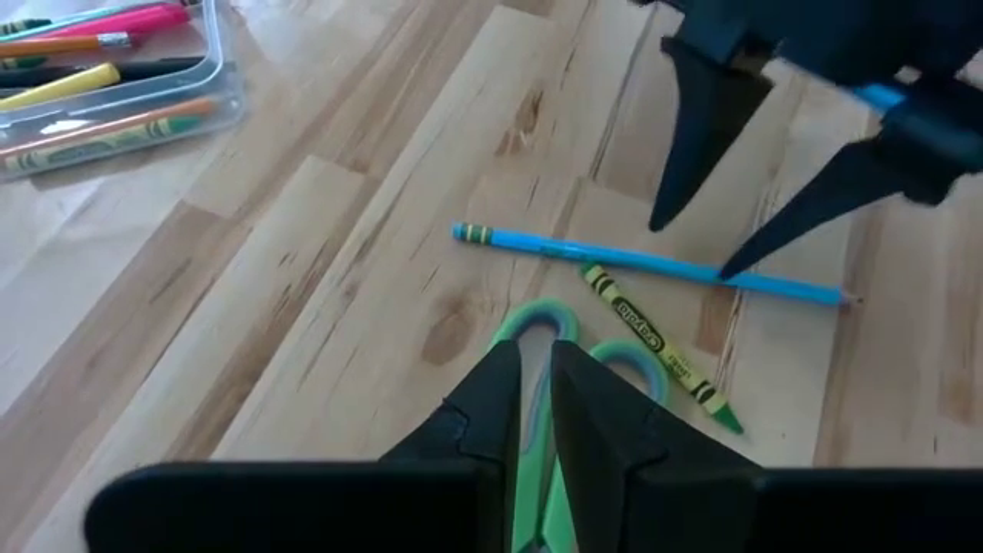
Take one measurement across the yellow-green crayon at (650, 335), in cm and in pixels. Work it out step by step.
Real size ≈ 9.3 cm
Endpoints: (584, 266), (742, 432)
Size in pixels = √((742 - 584)² + (432 - 266)²) = 229 px
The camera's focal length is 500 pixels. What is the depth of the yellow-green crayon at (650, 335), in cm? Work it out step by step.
Depth = focal length · real size / size in pixels = 500 · 9.3 / 229 = 20.3 cm
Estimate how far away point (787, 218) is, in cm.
17.6
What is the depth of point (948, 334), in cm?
21.7
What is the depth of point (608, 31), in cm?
29.5
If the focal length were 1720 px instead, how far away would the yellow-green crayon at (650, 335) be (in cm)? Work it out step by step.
Depth = focal length · real size / size in pixels = 1720 · 9.3 / 229 = 69.9 cm
